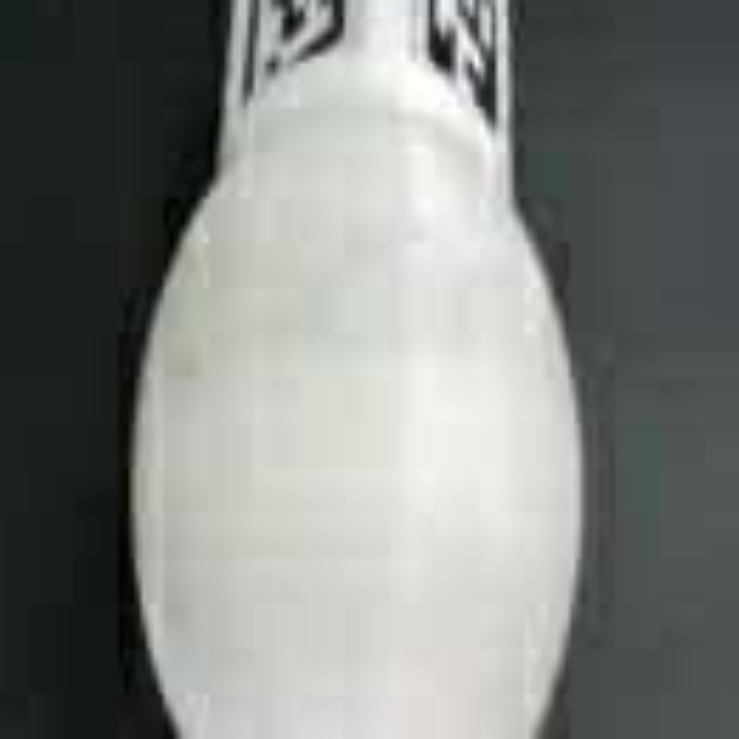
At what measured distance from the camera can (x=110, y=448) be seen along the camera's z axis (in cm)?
15.1

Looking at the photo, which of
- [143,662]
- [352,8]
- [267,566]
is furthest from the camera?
[143,662]

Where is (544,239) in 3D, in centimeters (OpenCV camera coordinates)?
(3.2, -1.4, 16.9)

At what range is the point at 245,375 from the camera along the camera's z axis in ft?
0.32

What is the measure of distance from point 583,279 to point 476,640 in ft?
0.26

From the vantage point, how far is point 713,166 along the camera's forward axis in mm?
176

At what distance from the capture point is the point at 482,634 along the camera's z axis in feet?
0.33

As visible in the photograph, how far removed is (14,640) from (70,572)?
0.035ft

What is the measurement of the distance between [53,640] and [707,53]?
138 mm

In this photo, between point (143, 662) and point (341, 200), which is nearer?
point (341, 200)

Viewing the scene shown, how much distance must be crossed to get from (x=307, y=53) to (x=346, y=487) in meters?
0.04

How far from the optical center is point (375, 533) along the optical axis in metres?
0.10

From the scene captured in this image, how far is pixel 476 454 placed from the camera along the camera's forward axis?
0.320 feet

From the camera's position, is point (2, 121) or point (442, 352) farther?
point (2, 121)

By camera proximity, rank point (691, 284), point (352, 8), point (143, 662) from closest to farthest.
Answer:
point (352, 8) < point (143, 662) < point (691, 284)

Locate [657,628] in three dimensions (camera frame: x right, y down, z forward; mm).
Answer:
(49, 25, 155)

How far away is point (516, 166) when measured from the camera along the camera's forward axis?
171 millimetres

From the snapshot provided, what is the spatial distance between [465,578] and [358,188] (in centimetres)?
2.8

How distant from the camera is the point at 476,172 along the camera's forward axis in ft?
0.37

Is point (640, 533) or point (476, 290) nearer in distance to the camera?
point (476, 290)

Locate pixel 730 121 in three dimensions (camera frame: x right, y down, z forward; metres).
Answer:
(0.070, -0.027, 0.179)

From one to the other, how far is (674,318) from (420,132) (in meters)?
0.08

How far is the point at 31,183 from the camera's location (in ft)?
0.52
